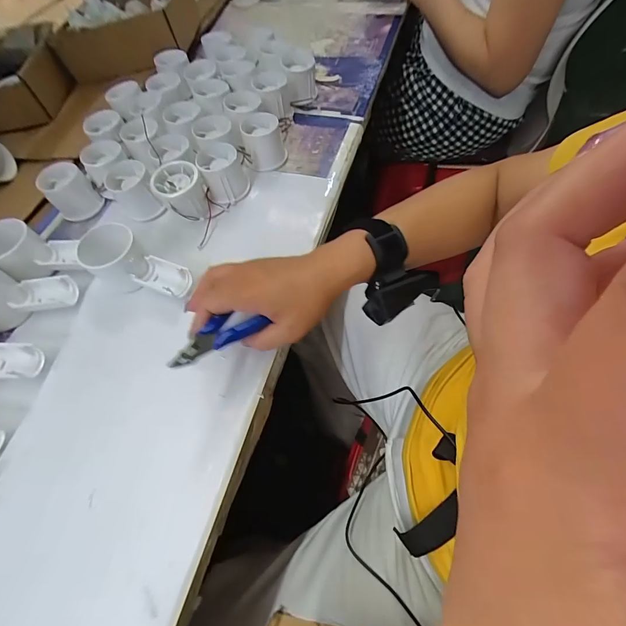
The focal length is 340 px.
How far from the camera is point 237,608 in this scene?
0.415 meters

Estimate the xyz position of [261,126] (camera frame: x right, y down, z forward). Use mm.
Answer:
(-68, -248, 449)

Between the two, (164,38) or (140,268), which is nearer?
(140,268)

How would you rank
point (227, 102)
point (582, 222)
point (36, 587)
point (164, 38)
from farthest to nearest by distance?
point (164, 38)
point (227, 102)
point (36, 587)
point (582, 222)

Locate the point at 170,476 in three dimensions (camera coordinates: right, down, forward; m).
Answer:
(-0.123, 0.142, 0.297)

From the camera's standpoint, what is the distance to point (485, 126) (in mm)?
698

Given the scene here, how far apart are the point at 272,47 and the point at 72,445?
0.596 m

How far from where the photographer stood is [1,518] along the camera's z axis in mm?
289

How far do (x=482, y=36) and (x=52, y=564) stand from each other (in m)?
0.869

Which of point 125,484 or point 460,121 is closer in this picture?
point 125,484

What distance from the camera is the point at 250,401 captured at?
1.042 feet

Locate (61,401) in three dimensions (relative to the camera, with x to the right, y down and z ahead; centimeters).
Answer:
(-24.7, 8.7, 33.7)

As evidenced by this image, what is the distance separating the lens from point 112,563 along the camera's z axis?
268mm

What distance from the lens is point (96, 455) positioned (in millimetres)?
312

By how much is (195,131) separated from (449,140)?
1.800ft

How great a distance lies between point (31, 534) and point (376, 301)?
1.138 ft

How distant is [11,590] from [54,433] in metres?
0.115

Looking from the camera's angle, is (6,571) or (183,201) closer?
(6,571)

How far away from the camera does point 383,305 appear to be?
30.9cm

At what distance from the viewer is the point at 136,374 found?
1.147 feet

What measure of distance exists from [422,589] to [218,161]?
1.739 ft

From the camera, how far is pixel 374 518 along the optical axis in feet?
1.364

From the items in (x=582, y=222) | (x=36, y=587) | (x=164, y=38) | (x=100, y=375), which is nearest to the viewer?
(x=582, y=222)
